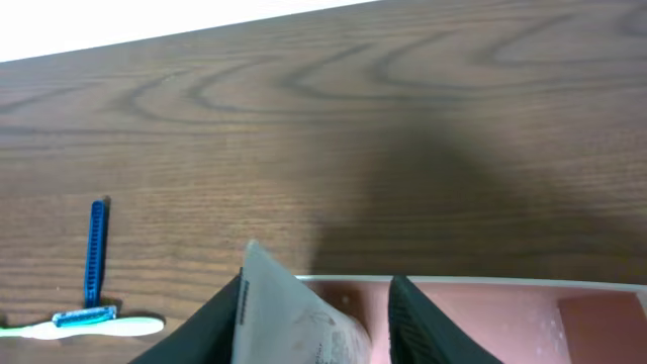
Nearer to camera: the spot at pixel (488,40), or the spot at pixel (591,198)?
The spot at pixel (591,198)
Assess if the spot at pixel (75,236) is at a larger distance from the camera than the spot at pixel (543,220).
Yes
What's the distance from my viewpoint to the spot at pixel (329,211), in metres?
0.29 meters
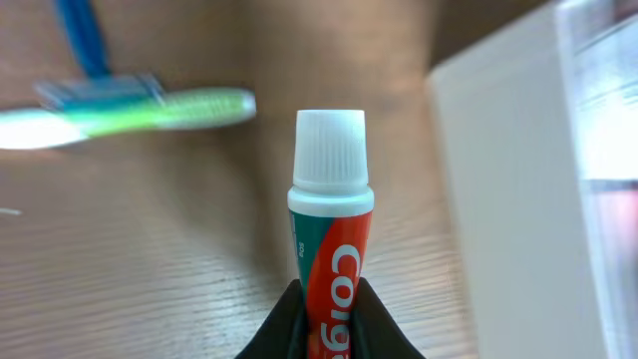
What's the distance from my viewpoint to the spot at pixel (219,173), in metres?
0.18 meters
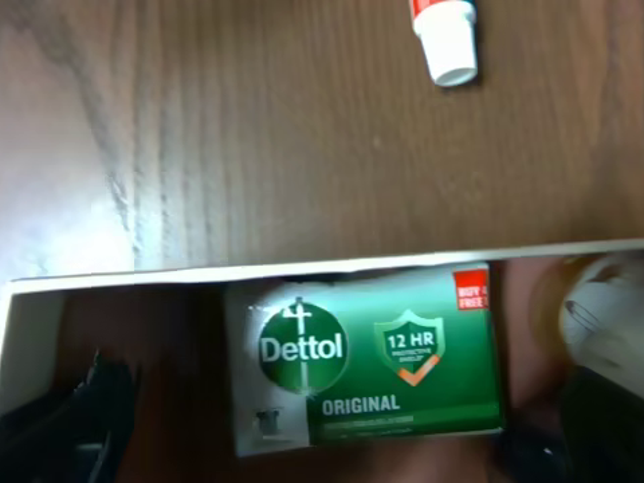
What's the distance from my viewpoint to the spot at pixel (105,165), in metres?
0.17 meters
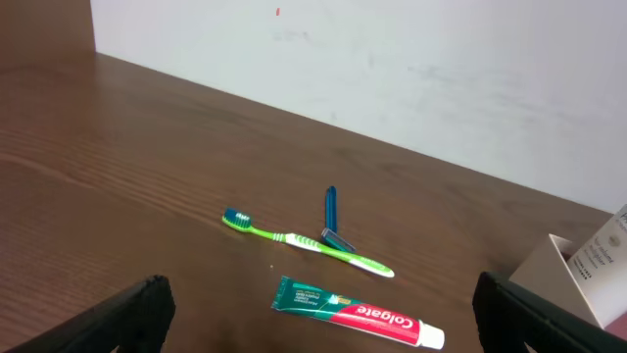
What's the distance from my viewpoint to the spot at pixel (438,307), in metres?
0.31 meters
